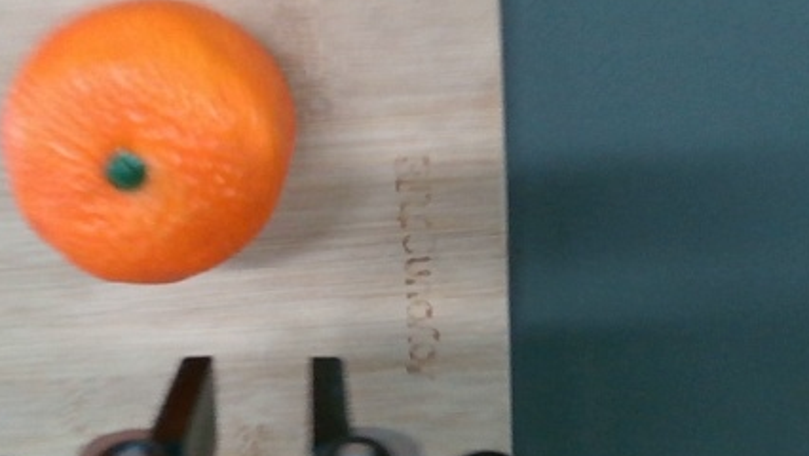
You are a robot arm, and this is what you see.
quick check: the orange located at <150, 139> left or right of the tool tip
left
